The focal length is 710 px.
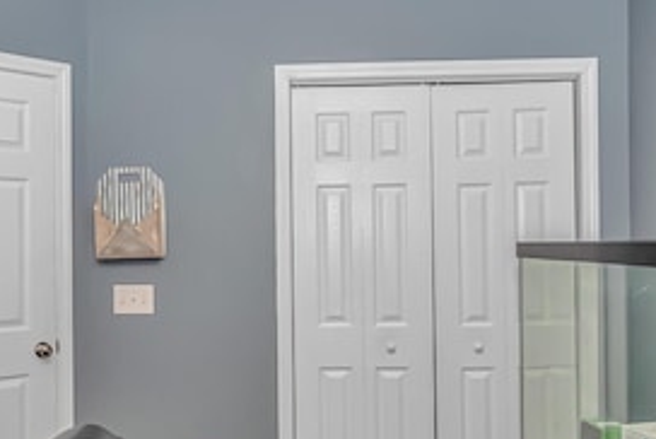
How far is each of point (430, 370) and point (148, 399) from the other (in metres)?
1.21

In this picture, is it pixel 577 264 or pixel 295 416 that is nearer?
pixel 577 264

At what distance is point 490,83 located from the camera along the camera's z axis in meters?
3.05

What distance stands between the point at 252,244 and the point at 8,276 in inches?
38.5

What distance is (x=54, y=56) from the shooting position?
114 inches

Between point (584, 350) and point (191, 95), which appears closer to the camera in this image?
point (584, 350)

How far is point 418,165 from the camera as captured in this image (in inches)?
120

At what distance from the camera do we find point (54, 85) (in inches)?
113

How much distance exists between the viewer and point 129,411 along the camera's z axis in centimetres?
294

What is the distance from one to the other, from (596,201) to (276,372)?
59.9 inches

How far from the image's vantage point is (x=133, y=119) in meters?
3.00

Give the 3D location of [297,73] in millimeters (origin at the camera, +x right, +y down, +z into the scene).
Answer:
(-133, -611, 3004)

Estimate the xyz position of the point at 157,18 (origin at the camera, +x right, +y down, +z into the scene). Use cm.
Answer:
(-73, -85, 302)

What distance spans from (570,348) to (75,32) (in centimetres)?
234

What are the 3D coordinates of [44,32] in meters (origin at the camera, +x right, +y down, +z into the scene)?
(-1.17, -0.76, 2.88)

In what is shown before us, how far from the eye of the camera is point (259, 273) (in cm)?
299

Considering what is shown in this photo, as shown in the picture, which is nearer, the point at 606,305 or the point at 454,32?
the point at 606,305

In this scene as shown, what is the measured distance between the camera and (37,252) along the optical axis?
2.81m

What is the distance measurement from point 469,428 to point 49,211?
198 cm

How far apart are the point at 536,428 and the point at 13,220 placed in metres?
2.08
